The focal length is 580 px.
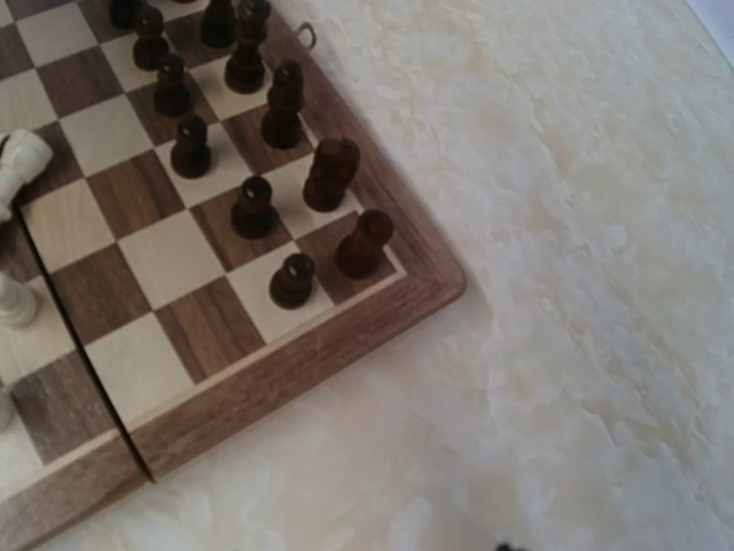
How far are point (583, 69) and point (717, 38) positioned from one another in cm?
17.2

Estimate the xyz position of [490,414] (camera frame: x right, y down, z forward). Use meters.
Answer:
(0.056, 0.060, 0.247)

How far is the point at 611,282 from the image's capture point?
28.8 centimetres

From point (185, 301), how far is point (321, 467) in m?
0.083

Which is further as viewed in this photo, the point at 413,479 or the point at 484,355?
the point at 484,355

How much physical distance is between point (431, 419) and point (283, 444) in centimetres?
6.3

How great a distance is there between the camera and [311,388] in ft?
0.680

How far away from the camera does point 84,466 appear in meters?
0.178

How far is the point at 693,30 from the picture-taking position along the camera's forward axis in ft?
1.303

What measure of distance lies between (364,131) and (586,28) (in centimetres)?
21.0

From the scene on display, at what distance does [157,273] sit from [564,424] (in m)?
0.187

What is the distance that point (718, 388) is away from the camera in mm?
284

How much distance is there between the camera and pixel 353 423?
0.232 meters

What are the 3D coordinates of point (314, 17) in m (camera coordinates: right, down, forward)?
(-0.025, -0.140, 0.302)

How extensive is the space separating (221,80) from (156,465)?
6.30 inches

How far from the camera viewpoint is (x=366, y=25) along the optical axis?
309mm

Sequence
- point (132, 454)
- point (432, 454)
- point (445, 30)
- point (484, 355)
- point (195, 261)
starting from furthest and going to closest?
1. point (445, 30)
2. point (484, 355)
3. point (432, 454)
4. point (195, 261)
5. point (132, 454)

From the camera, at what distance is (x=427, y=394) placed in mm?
243

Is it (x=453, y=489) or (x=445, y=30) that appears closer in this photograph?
(x=453, y=489)

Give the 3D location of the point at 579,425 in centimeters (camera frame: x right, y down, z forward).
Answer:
(10.1, 6.9, 25.6)

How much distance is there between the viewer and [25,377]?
183mm

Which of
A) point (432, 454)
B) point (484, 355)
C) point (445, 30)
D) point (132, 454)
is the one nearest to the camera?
point (132, 454)
